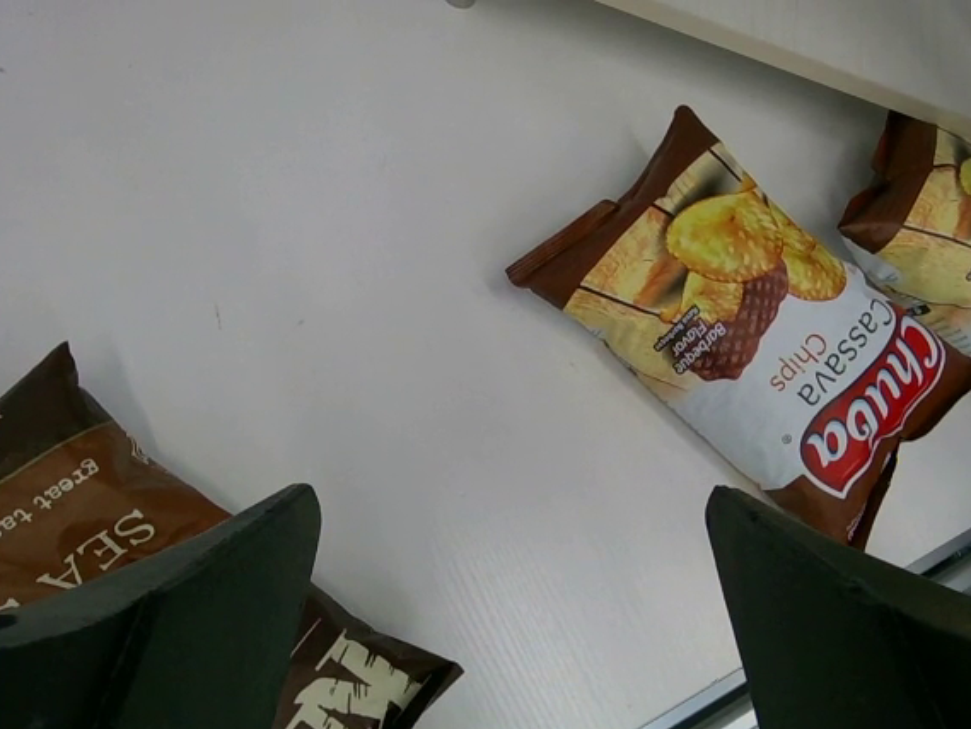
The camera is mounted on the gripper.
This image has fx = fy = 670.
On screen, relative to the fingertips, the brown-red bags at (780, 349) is higher.
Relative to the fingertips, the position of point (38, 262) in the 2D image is higher.
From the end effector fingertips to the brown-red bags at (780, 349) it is 29.0cm.
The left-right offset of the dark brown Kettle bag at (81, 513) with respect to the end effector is 19.7cm to the left.
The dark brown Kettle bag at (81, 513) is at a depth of 29.4cm.
